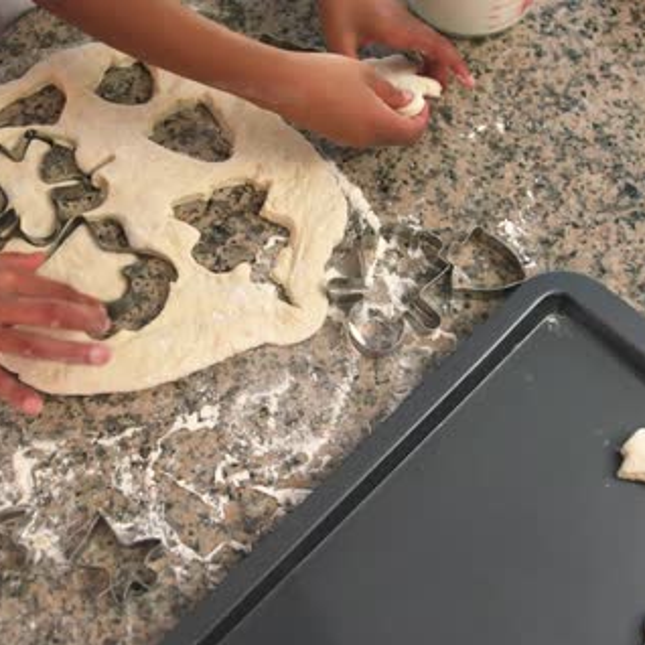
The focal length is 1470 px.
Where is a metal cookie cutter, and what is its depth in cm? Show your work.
Location: (360, 311)
Edge pixels: (357, 242), (376, 355)
Apparent span = sqrt((376 - 357)**2 + (355 - 242)**2) = 115 px
Real span ~ 7.5 cm
Depth = focal length * real span / apparent span = 1470 * 7.5 / 115 = 95.9 cm
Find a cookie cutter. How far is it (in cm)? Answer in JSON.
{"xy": [3, 209], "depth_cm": 101.3}
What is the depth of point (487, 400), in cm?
92.6
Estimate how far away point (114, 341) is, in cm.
96.0
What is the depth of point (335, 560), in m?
0.882
